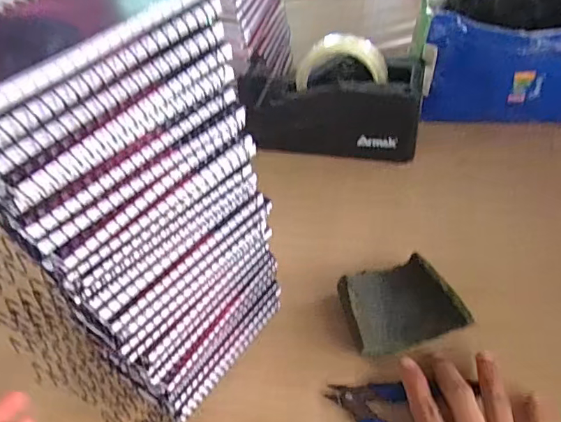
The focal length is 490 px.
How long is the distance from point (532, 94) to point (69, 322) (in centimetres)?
48.9

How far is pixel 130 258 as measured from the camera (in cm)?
26.9

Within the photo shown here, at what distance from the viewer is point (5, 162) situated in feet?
0.63

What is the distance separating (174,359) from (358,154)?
30.7cm

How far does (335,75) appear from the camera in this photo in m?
0.52

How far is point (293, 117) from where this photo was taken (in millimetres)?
535

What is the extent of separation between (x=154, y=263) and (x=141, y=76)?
11.2 cm

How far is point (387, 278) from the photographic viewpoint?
16.28 inches

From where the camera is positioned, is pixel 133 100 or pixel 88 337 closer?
pixel 133 100

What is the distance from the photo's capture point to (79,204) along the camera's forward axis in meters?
0.23

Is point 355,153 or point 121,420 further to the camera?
point 355,153

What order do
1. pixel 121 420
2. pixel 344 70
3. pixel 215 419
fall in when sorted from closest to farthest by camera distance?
pixel 121 420, pixel 215 419, pixel 344 70

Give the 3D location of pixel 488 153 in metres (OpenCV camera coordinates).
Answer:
(0.233, -0.065, 0.551)

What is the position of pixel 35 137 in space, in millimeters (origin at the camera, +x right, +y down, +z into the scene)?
(-99, -30, 198)

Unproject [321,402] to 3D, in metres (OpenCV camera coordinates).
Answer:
(0.031, 0.147, 0.377)

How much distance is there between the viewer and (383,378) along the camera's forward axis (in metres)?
0.38

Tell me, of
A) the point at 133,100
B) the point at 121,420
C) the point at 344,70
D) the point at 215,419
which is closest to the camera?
the point at 133,100

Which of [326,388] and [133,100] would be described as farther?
[326,388]

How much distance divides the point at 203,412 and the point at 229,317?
3.07 inches

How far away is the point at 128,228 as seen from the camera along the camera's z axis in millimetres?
252

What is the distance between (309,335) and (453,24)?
1.096ft

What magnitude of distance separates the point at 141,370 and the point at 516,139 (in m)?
0.47

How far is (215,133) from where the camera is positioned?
0.887 feet
